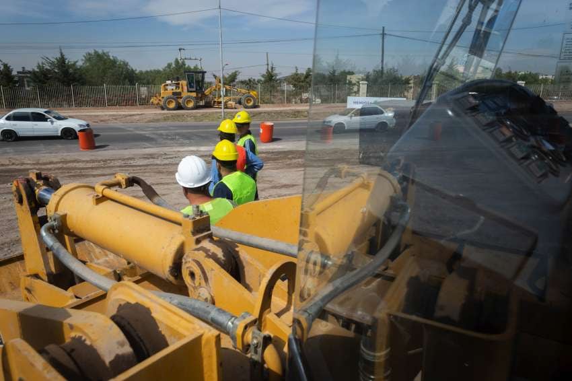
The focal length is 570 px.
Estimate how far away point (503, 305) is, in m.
2.283
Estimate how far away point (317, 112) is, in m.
2.567
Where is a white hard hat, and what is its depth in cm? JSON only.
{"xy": [192, 172], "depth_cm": 466.7}
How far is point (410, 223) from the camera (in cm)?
253.0
